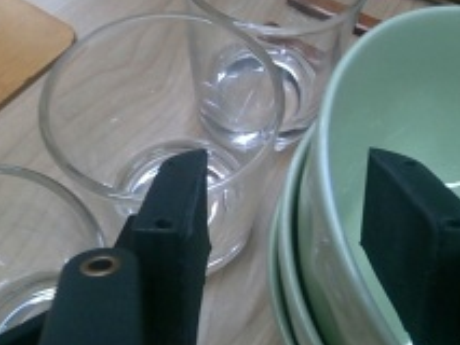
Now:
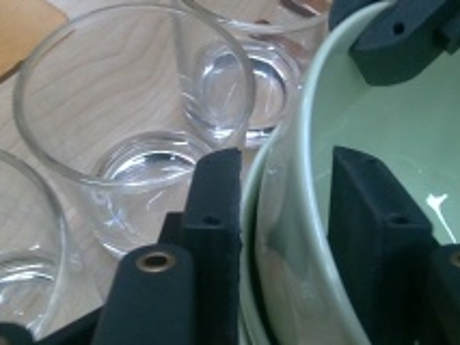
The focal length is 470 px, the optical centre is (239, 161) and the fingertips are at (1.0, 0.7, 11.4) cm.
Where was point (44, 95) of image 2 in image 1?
[58, 109]
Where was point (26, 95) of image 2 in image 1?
[51, 106]
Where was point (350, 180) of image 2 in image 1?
[395, 183]
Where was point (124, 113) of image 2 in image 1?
[140, 123]
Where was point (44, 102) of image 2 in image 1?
[59, 116]
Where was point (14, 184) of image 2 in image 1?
[39, 197]
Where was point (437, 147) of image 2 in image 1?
out of view
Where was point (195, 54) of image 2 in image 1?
[208, 61]
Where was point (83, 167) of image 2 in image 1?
[105, 179]
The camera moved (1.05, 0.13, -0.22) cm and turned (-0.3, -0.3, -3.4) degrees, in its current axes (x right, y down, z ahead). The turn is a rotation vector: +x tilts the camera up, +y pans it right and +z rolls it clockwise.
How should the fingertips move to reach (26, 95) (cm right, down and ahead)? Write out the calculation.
In image 1: (51, 106)
Lens distortion: small
Without the rotation = (51, 106) rotated by (0.3, 0.3, 3.4) degrees = (57, 93)
Disparity in x = 57 − 26 = 31 px
Pixels from centre = 57 − 239 = -182 px
Depth = (focal length × move right − pixels from centre × move ahead) / disparity = (470 × 1.05 − (-182) × (-0.22)) / 31 = (493.5 − 40.04) / 31 = 453.46 / 31 = 14.6 cm
Right of the camera = (x − centre x) × depth / focal length = (26 − 239) × 14.6 / 470 = -6.6 cm
Down from the camera = (y − centre y) × depth / focal length = (95 − 161) × 14.6 / 470 = -2.1 cm
Offset = (right, down, depth) − fingertips = (-6.6, -2.1, 14.6) − (1.0, 0.7, 11.4) = (-7.6, -2.8, 3.2) cm
Between the fingers? no
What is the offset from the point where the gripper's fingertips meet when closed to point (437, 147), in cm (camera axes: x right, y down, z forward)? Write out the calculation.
In image 1: out of view, so can't triangulate
Estimated depth ≈ 15.3 cm
Right of the camera = (x − centre x) × depth / focal length = (437 − 239) × 15.3 / 470 = 6.4 cm
Down from the camera = (y − centre y) × depth / focal length = (147 − 161) × 15.3 / 470 = -0.5 cm
Offset = (right, down, depth) − fingertips = (6.4, -0.5, 15.3) − (1.0, 0.7, 11.4) = (5.4, -1.2, 3.9) cm
Between the fingers? no
